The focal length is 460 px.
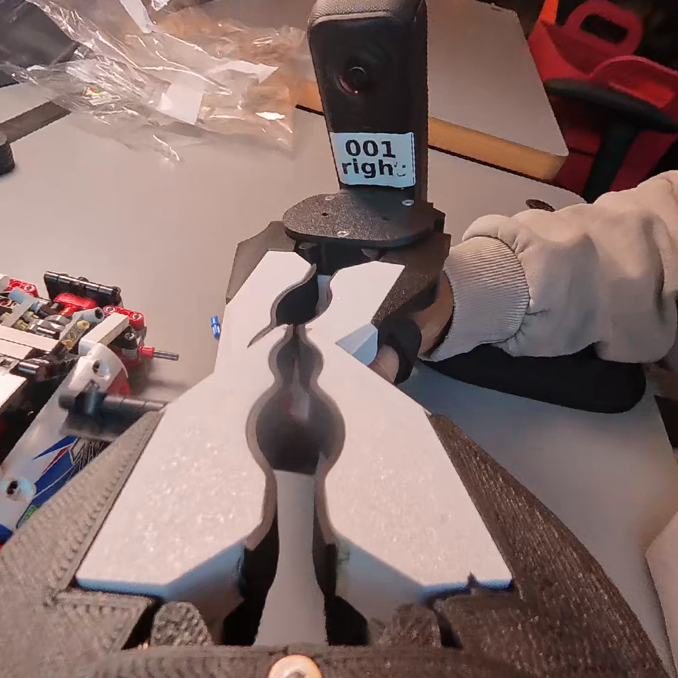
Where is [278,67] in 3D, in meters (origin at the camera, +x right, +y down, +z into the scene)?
(-0.077, -0.317, 0.564)

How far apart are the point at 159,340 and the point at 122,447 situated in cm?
21.7

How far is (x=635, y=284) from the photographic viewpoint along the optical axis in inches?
12.51

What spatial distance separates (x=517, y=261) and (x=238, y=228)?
225 mm

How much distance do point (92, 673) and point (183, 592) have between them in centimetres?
1.5

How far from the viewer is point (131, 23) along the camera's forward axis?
0.517 m

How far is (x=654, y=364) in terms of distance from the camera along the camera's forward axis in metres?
0.371

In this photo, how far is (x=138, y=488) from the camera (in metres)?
0.074

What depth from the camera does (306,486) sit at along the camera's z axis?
0.238 meters

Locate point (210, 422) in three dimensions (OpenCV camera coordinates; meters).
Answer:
(-0.027, 0.018, 0.090)

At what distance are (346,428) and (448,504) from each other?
0.97 inches

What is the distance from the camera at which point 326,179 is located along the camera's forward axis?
1.639 ft

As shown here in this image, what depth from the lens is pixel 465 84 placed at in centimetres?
76.2

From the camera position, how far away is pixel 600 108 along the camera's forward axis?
88.9 cm

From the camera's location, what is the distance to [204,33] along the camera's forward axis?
22.23 inches

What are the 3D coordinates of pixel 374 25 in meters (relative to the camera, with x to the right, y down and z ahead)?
(0.011, -0.114, 0.180)
